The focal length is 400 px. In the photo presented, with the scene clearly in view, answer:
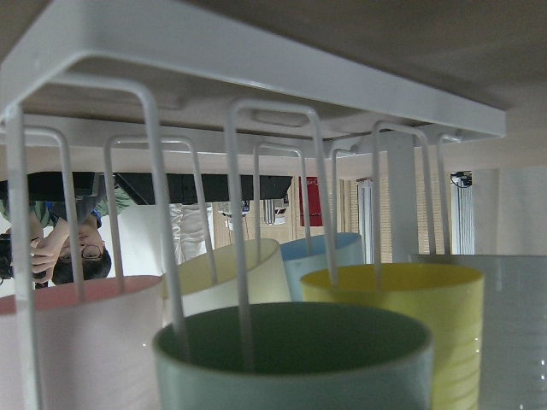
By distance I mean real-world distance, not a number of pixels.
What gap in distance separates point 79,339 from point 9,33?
0.096 metres

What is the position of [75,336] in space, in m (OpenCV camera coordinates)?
(-0.068, 0.044, 0.135)

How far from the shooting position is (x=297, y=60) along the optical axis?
106mm

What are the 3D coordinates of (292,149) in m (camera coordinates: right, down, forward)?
(0.014, -0.042, 0.289)

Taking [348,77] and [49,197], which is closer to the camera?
[348,77]

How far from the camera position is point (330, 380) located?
85 millimetres

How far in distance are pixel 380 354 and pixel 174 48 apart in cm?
11.2

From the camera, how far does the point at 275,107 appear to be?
13.5cm

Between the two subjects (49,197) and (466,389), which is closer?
(466,389)

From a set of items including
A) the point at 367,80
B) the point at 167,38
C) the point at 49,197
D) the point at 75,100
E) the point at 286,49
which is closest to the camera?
the point at 167,38

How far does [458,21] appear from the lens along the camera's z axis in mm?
98

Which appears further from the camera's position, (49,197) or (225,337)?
(49,197)

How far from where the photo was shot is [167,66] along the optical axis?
0.080 meters

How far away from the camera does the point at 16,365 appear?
12.3cm

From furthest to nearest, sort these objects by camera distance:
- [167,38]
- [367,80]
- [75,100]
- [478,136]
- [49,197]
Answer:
[49,197] → [478,136] → [75,100] → [367,80] → [167,38]

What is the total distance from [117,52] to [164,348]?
7.7 cm

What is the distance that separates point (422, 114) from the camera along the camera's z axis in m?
0.155

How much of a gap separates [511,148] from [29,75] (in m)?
0.461

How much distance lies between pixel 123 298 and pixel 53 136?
7.5 centimetres

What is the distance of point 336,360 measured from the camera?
0.145m

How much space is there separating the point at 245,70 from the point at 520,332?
0.163 m

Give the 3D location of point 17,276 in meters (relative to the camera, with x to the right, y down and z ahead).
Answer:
(-0.075, 0.020, 0.115)

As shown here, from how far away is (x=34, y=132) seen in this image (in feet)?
0.539
